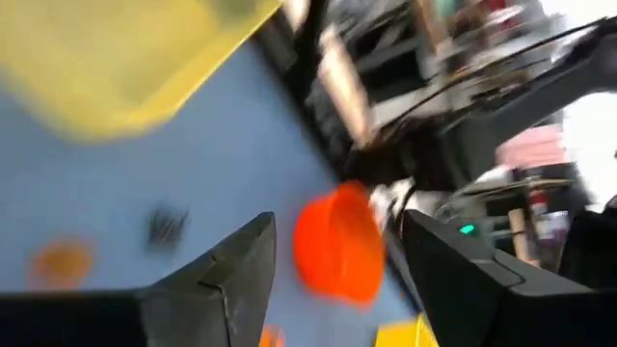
The dark trinket near <168, 225> has a width of 2.3 cm.
In this image, the depth of the dark trinket near <168, 225> is roughly 20.1 cm.
